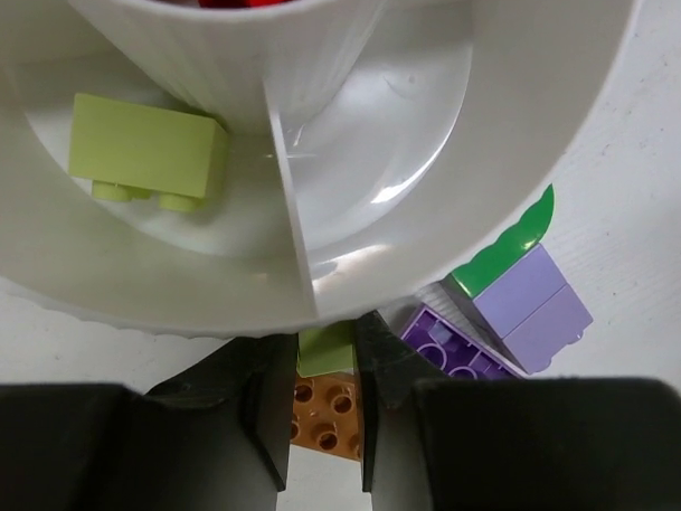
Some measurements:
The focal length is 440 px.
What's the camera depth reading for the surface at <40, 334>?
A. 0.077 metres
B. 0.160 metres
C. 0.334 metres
B.
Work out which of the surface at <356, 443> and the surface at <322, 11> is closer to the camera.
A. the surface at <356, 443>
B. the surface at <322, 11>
B.
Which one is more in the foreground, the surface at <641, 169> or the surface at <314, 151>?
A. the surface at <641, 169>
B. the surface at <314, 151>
B.
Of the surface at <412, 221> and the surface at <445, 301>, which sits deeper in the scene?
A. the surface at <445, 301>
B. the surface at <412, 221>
A.
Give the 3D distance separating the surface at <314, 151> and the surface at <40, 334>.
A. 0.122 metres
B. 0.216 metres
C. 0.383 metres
A.
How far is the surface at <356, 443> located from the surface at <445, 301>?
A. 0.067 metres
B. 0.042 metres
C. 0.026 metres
A.
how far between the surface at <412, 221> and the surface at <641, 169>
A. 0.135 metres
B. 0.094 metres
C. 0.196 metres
A.
